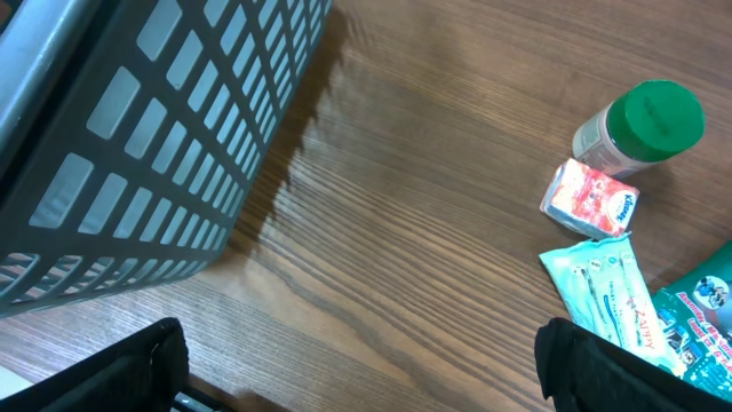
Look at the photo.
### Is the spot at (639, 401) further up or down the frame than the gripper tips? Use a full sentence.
The spot at (639, 401) is further down in the frame.

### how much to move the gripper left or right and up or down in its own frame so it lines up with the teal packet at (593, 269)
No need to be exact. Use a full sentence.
To center the teal packet at (593, 269) on the tool axis, the gripper moves 20 cm right and 12 cm down.

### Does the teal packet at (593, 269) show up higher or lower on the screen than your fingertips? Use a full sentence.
The teal packet at (593, 269) is higher in the frame.

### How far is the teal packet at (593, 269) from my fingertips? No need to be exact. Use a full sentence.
The distance from the fingertips to the teal packet at (593, 269) is 31 cm.

